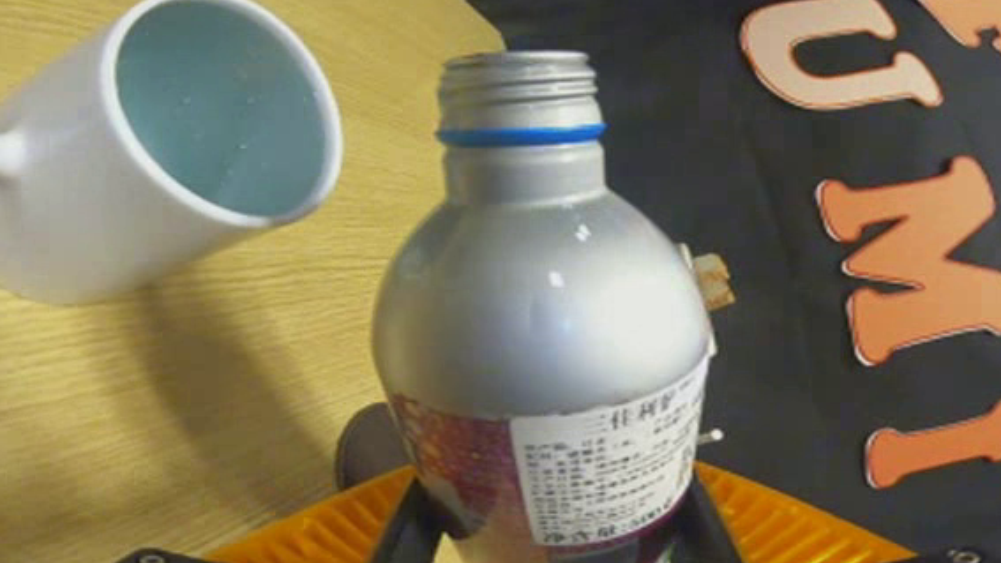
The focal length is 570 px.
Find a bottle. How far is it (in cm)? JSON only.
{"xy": [541, 320], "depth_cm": 9.1}
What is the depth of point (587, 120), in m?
0.10
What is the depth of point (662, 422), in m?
0.10
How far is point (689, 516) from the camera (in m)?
0.12
